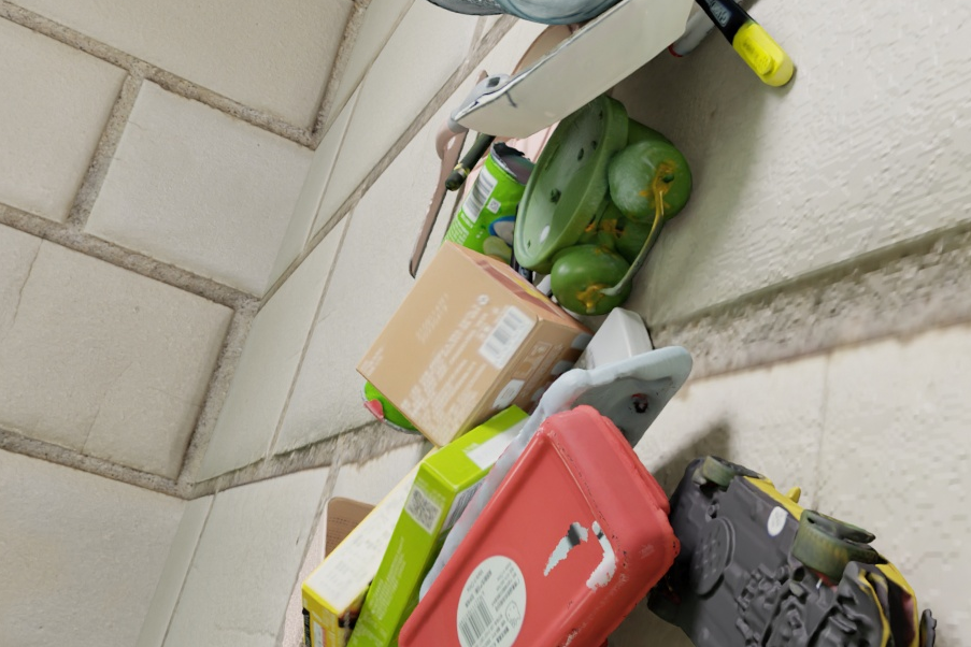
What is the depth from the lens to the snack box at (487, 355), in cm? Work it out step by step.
Opposite edges: (527, 280), (412, 424)
Physical size across the view ≈ 10.8 cm
Size in pixels = √((527 − 412)² + (424 − 280)²) = 184 px
Focal length ≈ 990 px
Distance = focal length × physical size / size in pixels = 990 × 10.8 / 184 = 58.1 cm
